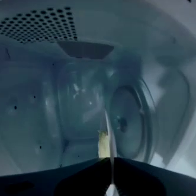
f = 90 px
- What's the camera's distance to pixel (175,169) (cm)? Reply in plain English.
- From the viewpoint of this photo, pixel (175,169) is 7.8 centimeters away.
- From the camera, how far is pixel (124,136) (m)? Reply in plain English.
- The distance between the lens and pixel (124,136) is 0.192 meters.
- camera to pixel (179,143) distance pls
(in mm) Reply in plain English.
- From the lens, pixel (179,143) is about 77 millimeters away.
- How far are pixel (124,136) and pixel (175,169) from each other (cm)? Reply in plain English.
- Pixel (175,169) lies at a distance from pixel (124,136) of about 12.8 centimeters.
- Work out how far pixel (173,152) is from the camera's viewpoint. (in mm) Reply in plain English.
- The range from the camera to pixel (173,152) is 82 millimeters.
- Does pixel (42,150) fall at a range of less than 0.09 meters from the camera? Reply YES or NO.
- NO.
